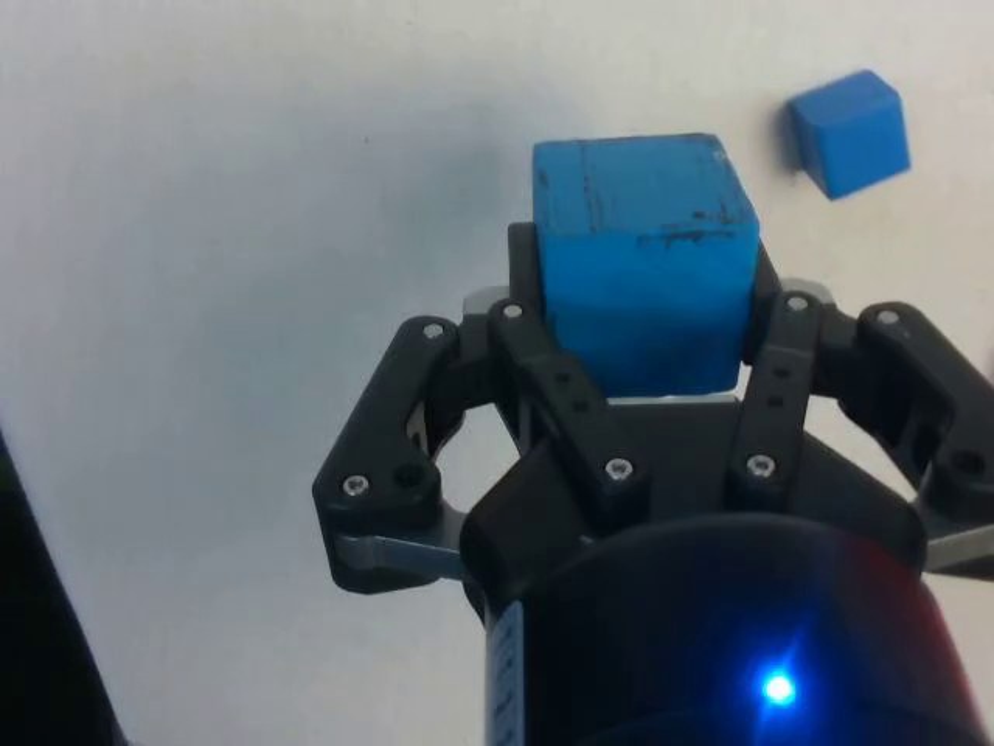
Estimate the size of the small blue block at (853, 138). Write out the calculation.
Real size ≈ 3.9 cm
Endpoints: (832, 82), (871, 183)
Size in pixels = √((871 - 832)² + (183 - 82)²) = 108 px
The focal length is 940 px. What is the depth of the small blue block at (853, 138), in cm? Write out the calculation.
Distance = focal length · real size / size in pixels = 940 · 3.9 / 108 = 33.9 cm
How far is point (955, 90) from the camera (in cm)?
34.0
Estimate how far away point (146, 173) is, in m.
0.354
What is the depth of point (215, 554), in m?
0.472
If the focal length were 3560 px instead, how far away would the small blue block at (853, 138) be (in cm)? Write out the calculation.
Distance = focal length · real size / size in pixels = 3560 · 3.9 / 108 = 128.6 cm
